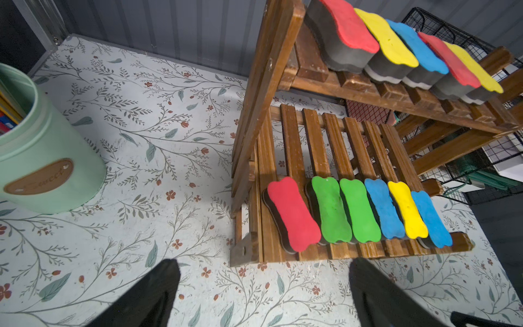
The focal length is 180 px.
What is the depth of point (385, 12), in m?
0.420
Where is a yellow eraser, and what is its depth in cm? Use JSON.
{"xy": [416, 229], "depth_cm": 22.5}
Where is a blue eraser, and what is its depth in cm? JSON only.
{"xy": [393, 228], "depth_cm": 21.6}
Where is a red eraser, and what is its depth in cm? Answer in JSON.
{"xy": [304, 232], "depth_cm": 18.1}
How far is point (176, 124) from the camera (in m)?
0.390
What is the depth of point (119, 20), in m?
0.430
